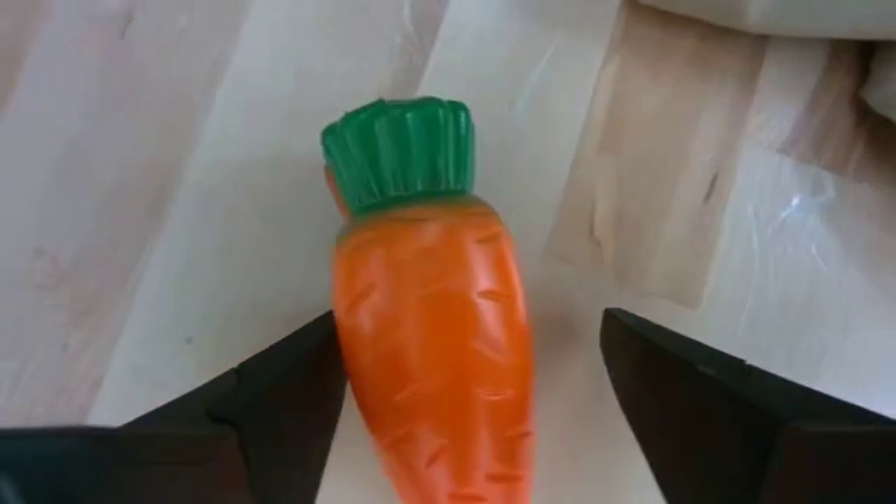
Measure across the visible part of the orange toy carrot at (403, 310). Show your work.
Physical size ≈ 3.2 cm
Opposite edges: (337, 323), (521, 288)
Size in the image = sqrt((521 - 337)^2 + (323 - 288)^2) = 187 px
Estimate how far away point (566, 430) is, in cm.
11.1
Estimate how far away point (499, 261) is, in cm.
7.7
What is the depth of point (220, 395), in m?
0.07
